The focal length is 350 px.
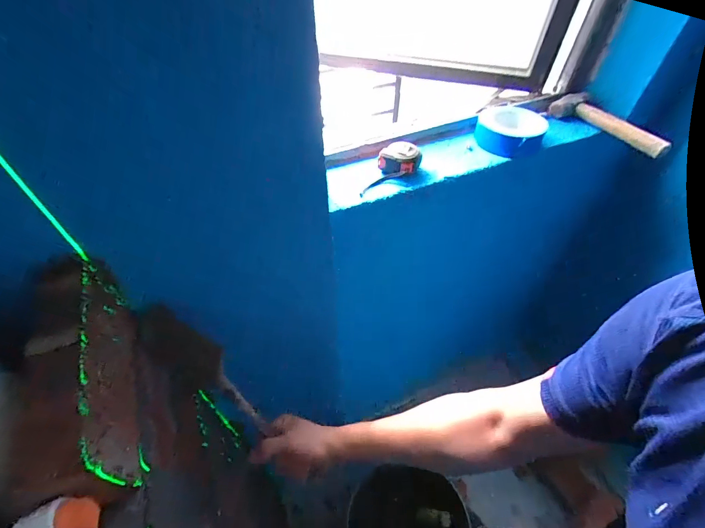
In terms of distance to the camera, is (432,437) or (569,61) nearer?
(432,437)

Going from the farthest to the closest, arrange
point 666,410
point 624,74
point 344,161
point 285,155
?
1. point 624,74
2. point 344,161
3. point 285,155
4. point 666,410

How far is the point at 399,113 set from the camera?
1493mm

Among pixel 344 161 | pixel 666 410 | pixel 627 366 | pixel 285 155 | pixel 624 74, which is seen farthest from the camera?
pixel 624 74

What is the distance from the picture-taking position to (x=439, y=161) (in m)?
0.67

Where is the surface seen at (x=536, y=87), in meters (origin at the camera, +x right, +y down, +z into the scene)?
(0.458, -0.441, 0.863)

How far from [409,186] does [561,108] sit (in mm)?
472

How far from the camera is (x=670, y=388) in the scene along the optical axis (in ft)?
0.77

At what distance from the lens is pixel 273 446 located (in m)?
0.45

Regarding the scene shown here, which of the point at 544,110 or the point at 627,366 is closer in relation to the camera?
the point at 627,366

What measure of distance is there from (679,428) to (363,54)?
854 mm

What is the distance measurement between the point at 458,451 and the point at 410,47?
2.575 ft

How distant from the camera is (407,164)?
0.60 m

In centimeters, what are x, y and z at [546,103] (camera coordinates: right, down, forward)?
(45.1, -37.3, 80.5)

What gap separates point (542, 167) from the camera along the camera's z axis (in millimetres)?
766

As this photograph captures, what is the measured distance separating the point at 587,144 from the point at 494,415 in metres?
0.67

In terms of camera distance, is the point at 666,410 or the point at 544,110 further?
the point at 544,110

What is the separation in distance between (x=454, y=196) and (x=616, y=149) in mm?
425

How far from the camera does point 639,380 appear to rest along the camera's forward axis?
25.7 cm

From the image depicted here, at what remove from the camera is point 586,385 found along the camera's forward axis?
0.31m

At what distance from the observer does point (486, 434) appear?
0.42 m

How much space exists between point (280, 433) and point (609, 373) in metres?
0.38

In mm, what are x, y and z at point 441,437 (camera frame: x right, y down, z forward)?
(112, 220, 437)
